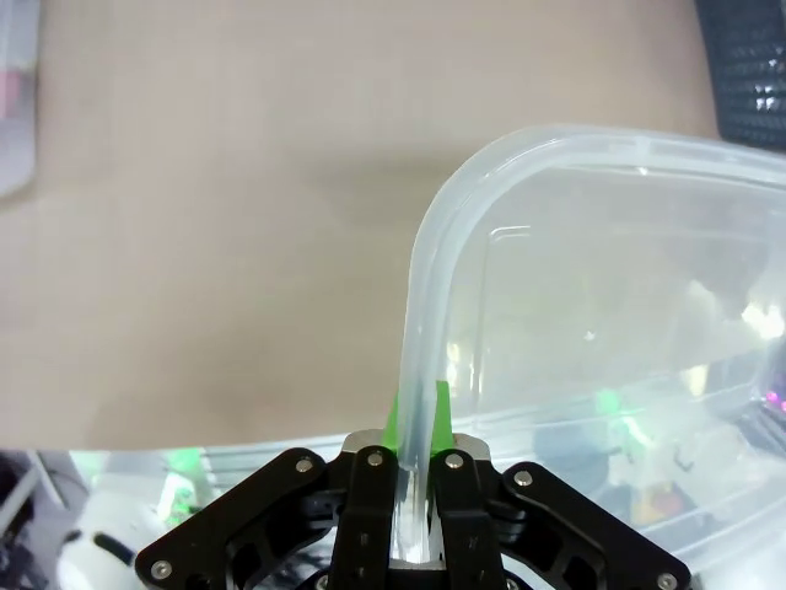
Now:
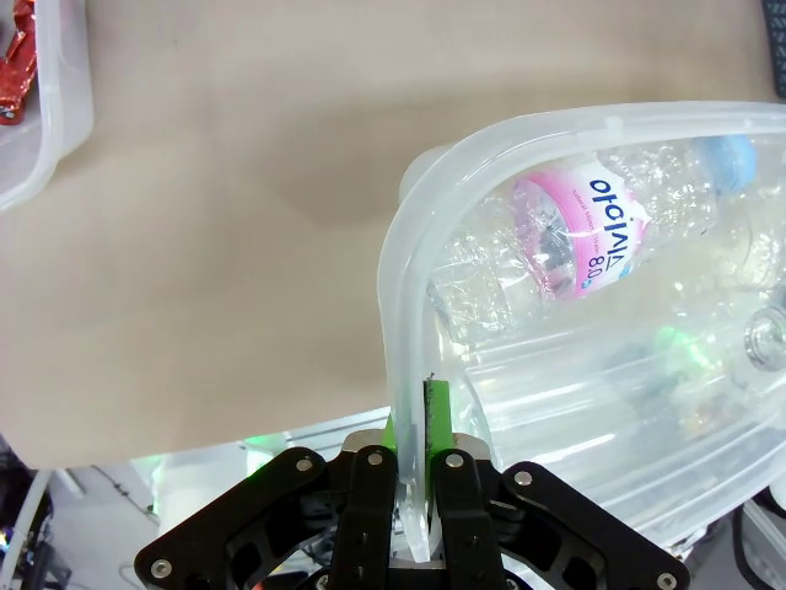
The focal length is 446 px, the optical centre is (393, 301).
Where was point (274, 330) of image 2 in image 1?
[154, 352]
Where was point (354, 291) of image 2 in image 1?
[217, 326]
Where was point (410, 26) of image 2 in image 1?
[264, 90]
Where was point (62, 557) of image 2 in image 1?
[40, 565]
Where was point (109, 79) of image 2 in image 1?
[46, 135]
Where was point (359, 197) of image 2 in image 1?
[218, 242]
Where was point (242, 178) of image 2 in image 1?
[129, 221]
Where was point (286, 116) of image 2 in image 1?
[162, 171]
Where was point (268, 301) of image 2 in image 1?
[149, 327]
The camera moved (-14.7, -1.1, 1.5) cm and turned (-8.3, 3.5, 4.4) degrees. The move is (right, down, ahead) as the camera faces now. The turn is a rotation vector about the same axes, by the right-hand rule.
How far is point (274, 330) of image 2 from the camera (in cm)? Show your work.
Same point in image 1: (154, 352)
Lens distortion: too large to triangulate
Depth ≈ 34.8 cm
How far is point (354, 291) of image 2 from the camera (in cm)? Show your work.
Same point in image 1: (217, 326)
Lens distortion: too large to triangulate
Depth ≈ 34.8 cm
